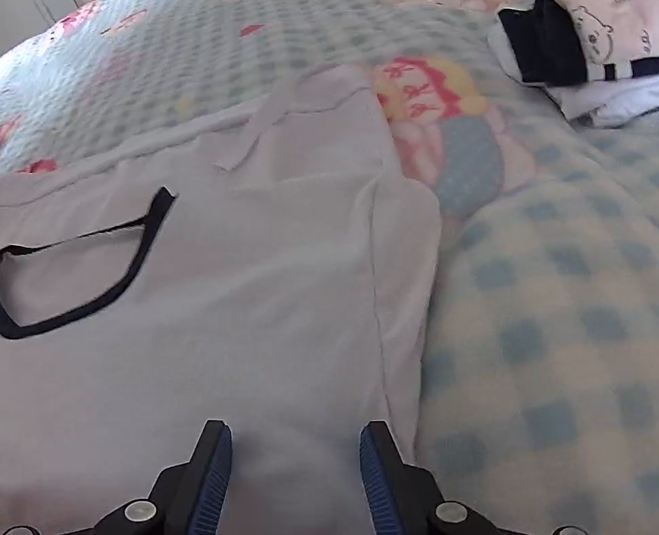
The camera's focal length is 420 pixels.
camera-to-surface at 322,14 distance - 432 mm
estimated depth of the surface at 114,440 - 132 mm
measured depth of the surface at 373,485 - 92 mm
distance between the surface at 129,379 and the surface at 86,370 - 28 mm
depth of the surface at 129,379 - 149 mm
